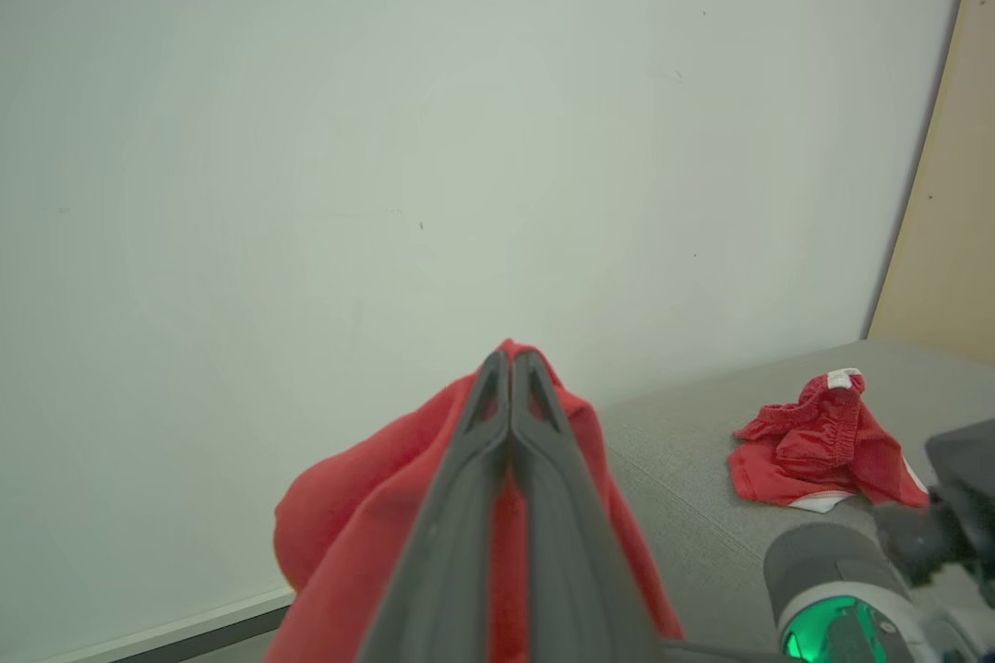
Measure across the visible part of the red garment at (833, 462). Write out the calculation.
Actual size ≈ 13.8 cm
Opposite edges: (764, 502), (885, 433)
Size in pixels = √((885 - 764)² + (502 - 433)²) = 139 px
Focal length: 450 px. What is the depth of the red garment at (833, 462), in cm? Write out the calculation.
Distance from the camera = focal length × actual size / size in pixels = 450 × 13.8 / 139 = 44.7 cm
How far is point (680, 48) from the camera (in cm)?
69.3
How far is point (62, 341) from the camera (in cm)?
44.0
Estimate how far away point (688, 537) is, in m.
0.501
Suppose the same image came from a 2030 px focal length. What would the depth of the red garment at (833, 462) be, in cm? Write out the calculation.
Distance from the camera = focal length × actual size / size in pixels = 2030 × 13.8 / 139 = 201.5 cm
